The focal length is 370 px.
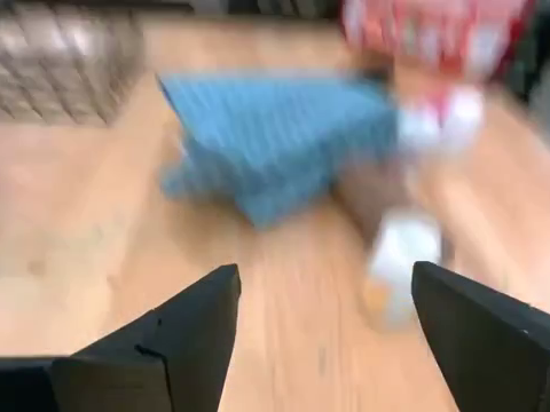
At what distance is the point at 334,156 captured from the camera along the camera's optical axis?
285 millimetres

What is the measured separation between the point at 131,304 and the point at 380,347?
0.14 m

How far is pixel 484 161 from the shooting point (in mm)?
321

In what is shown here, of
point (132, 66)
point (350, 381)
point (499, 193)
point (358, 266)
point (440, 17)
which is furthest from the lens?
point (440, 17)

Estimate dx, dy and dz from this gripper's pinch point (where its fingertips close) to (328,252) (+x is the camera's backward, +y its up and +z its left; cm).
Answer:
(-13.3, -1.0, -2.0)

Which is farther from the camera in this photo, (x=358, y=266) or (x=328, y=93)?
(x=328, y=93)

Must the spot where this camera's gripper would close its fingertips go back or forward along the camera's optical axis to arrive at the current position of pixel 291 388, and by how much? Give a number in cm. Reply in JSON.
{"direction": "forward", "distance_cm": 7.2}

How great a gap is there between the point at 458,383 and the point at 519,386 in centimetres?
2.1

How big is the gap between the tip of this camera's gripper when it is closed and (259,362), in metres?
0.10

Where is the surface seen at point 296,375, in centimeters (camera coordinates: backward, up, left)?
(-18.5, -8.6, -1.1)

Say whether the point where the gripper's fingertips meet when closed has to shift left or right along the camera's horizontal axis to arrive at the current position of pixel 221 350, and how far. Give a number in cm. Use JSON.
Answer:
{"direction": "left", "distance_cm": 2.8}

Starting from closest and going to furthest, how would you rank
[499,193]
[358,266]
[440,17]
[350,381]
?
[350,381] < [358,266] < [499,193] < [440,17]

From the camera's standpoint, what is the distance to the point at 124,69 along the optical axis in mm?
413

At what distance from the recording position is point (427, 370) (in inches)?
7.40

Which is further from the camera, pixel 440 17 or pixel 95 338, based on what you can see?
pixel 440 17

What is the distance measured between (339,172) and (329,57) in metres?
0.24

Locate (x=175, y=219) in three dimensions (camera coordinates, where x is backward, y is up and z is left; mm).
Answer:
(-258, -9, 68)

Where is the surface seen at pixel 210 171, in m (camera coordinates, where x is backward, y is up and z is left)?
(-0.247, 0.023, 0.042)

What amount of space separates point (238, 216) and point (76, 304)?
11.1 cm

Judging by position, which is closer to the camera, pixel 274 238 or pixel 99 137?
pixel 274 238

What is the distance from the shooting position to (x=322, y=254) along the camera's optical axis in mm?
240

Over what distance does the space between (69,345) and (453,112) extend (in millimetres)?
342

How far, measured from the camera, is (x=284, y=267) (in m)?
0.23

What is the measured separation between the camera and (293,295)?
21.8cm

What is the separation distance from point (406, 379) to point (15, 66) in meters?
0.47

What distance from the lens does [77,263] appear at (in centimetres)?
22.9

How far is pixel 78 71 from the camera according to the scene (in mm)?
404
